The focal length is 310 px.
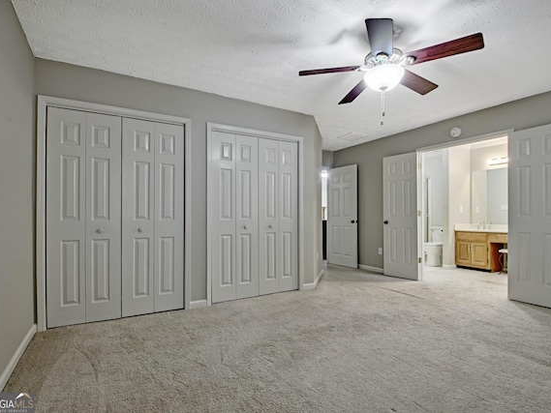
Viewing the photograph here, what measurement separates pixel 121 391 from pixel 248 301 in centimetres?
200

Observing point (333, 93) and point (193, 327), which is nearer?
point (193, 327)

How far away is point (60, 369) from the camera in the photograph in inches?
85.9

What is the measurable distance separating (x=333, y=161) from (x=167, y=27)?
194 inches

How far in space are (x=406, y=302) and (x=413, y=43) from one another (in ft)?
9.36

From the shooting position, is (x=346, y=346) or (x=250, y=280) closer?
(x=346, y=346)

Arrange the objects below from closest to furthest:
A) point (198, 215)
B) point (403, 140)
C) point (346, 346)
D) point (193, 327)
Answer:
1. point (346, 346)
2. point (193, 327)
3. point (198, 215)
4. point (403, 140)

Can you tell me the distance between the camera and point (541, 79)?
3233 millimetres

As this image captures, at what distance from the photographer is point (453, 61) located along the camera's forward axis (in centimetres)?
286

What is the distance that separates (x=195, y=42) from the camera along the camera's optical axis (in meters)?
2.61

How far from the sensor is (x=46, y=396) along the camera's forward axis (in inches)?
73.6

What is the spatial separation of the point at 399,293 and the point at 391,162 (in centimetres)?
233

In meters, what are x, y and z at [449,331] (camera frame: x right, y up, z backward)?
(1.61, -1.15, -2.82)

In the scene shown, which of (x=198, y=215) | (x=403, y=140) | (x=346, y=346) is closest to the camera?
(x=346, y=346)

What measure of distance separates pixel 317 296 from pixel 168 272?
1883 millimetres

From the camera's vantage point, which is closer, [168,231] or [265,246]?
[168,231]

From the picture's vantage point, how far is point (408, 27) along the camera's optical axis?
2.36m

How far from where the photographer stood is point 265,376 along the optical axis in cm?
207

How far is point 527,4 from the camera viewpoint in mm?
2075

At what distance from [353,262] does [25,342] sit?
509 cm

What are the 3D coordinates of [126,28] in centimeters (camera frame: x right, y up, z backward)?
(-116, 138, -243)

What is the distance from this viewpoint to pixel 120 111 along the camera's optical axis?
10.5ft

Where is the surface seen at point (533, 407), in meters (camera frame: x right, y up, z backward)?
(1.44, -1.13, -1.69)
